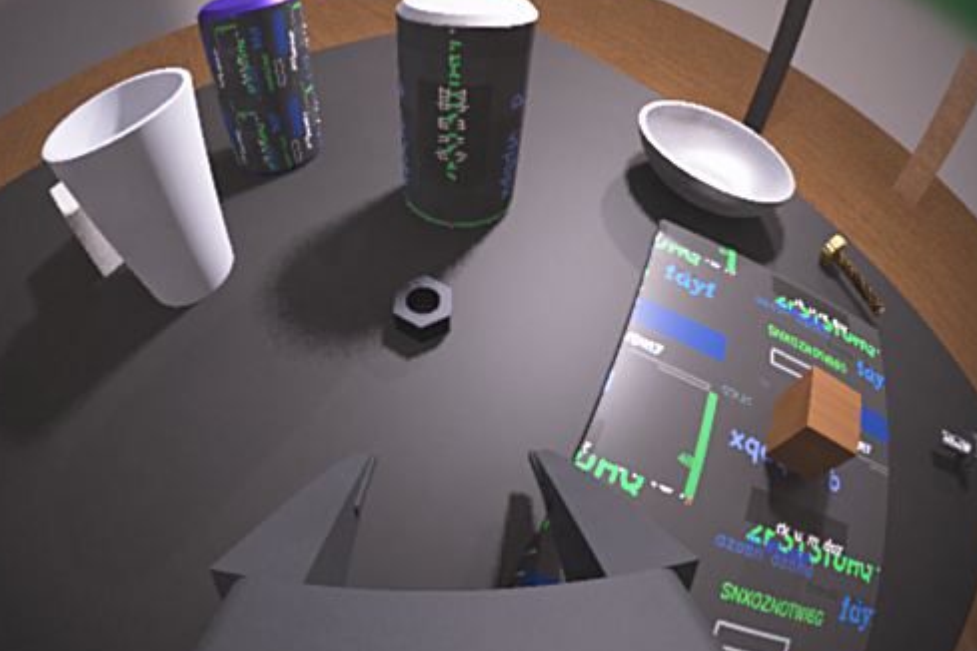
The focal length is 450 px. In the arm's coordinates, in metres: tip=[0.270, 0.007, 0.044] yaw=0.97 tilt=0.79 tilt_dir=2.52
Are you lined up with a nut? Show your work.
Nut: at (418, 298)
Spot straight below the gripper: (451, 467)
Gap right in the picture ≈ -0.014 m
Gap up in the picture ≈ 0.081 m
Picture right, in the arm's axes = (cos(yaw), sin(yaw)) = (cos(0.97), sin(0.97)) = (0.565, 0.825)
Picture up, in the arm's axes = (-sin(yaw), cos(yaw)) = (-0.825, 0.565)
Move = gap right · picture right + gap up · picture up = -0.014 · (0.565, 0.825) + 0.081 · (-0.825, 0.565) = (-0.075, 0.034) m
Target = tip + move = (0.270, 0.007) + (-0.075, 0.034) = (0.195, 0.041) m
Length of the move = √((-0.075)² + 0.034²) = 0.082 m
Lined up (within 0.02 m)? 0.082 ≥ 0.02, so no
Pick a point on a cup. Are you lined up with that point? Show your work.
Cup: at (146, 182)
Spot straight below the gripper: (451, 467)
Gap right in the picture ≈ -0.125 m
Gap up in the picture ≈ 0.080 m
Picture right, in the arm's axes = (cos(yaw), sin(yaw)) = (cos(0.97), sin(0.97)) = (0.565, 0.825)
Picture up, in the arm's axes = (-sin(yaw), cos(yaw)) = (-0.825, 0.565)
Move = gap right · picture right + gap up · picture up = -0.125 · (0.565, 0.825) + 0.080 · (-0.825, 0.565) = (-0.137, -0.058) m
Target = tip + move = (0.270, 0.007) + (-0.137, -0.058) = (0.133, -0.051) m
Length of the move = √((-0.137)² + (-0.058)²) = 0.149 m
Lined up (within 0.02 m)? 0.149 ≥ 0.02, so no
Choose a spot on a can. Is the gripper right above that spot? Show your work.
Can: at (462, 100)
Spot straight below the gripper: (451, 467)
Gap right in the picture ≈ 0.005 m
Gap up in the picture ≈ 0.132 m
Picture right, in the arm's axes = (cos(yaw), sin(yaw)) = (cos(0.97), sin(0.97)) = (0.565, 0.825)
Picture up, in the arm's axes = (-sin(yaw), cos(yaw)) = (-0.825, 0.565)
Move = gap right · picture right + gap up · picture up = 0.005 · (0.565, 0.825) + 0.132 · (-0.825, 0.565) = (-0.106, 0.079) m
Target = tip + move = (0.270, 0.007) + (-0.106, 0.079) = (0.164, 0.086) m
Length of the move = √((-0.106)² + 0.079²) = 0.132 m
Lined up (within 0.02 m)? 0.132 ≥ 0.02, so no
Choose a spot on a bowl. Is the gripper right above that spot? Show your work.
Bowl: at (714, 160)
Spot straight below the gripper: (451, 467)
Gap right in the picture ≈ 0.215 m
Gap up in the picture ≈ 0.222 m
Picture right, in the arm's axes = (cos(yaw), sin(yaw)) = (cos(0.97), sin(0.97)) = (0.565, 0.825)
Picture up, in the arm's axes = (-sin(yaw), cos(yaw)) = (-0.825, 0.565)
Move = gap right · picture right + gap up · picture up = 0.215 · (0.565, 0.825) + 0.222 · (-0.825, 0.565) = (-0.062, 0.303) m
Target = tip + move = (0.270, 0.007) + (-0.062, 0.303) = (0.208, 0.310) m
Length of the move = √((-0.062)² + 0.303²) = 0.309 m
Lined up (within 0.02 m)? 0.309 ≥ 0.02, so no
